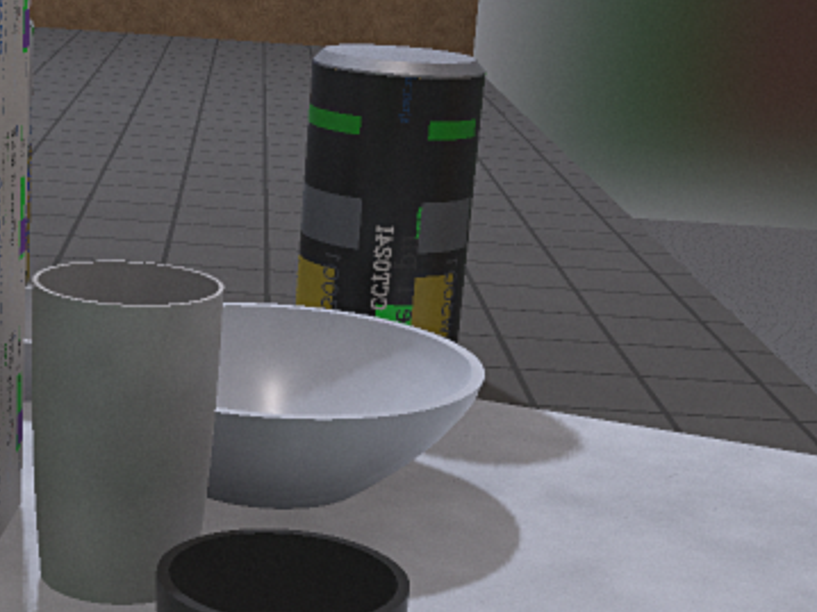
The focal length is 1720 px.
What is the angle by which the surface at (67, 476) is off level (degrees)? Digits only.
87

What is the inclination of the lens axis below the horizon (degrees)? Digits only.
14

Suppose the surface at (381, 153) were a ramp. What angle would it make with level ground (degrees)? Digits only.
90

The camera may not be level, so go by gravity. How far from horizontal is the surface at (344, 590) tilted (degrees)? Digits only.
84

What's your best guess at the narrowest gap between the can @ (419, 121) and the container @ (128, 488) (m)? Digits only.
0.189

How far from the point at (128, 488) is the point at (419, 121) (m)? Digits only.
0.249

